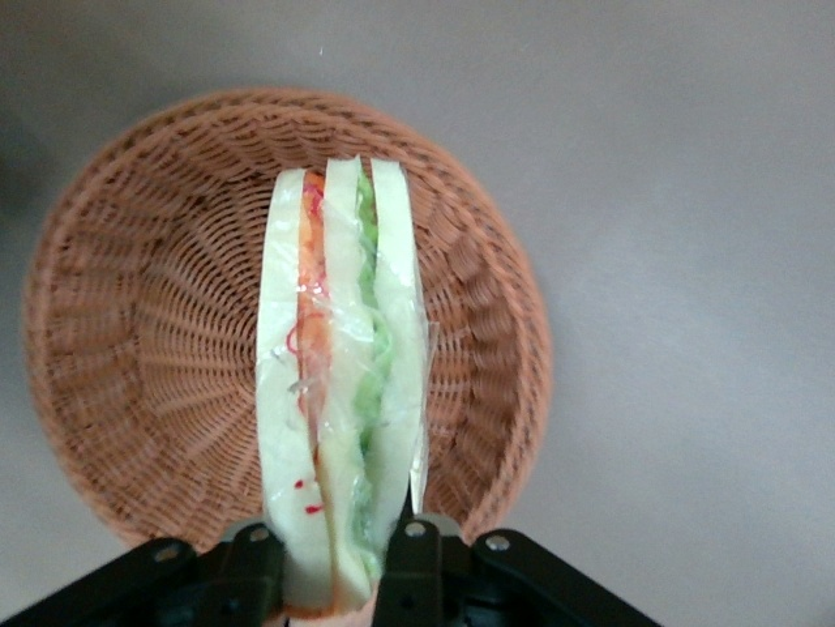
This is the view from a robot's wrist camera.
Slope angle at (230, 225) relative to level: 3°
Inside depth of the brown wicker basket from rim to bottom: 4.4 centimeters
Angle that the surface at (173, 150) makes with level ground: 60°
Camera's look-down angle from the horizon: 79°
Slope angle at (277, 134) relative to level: 61°
